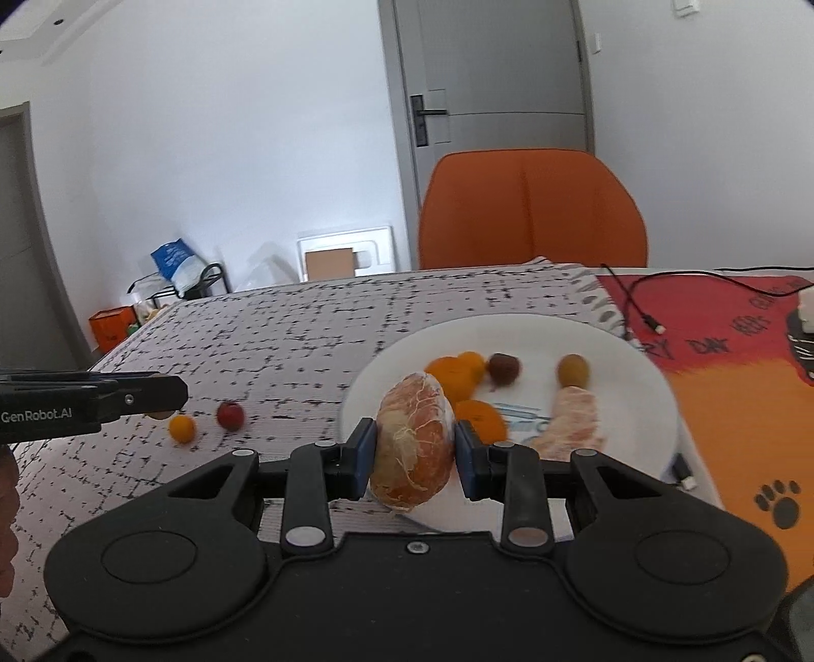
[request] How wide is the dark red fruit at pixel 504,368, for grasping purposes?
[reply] Approx. 0.025 m.
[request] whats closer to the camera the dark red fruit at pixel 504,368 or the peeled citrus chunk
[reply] The peeled citrus chunk.
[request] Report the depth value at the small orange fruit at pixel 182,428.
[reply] Approx. 0.260 m.
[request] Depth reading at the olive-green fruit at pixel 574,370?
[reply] Approx. 0.254 m.
